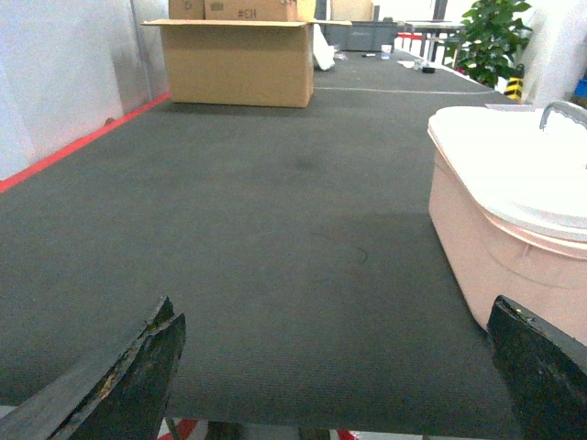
lens-to-box at 486,247 distance ... 13.3in.
the spot at pixel 325,236 vs the spot at pixel 88,116 nearer camera ... The spot at pixel 325,236.
extra depth of the spot at pixel 99,201 over the spot at pixel 492,225 ... 12.5in.
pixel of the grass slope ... Not in this picture.
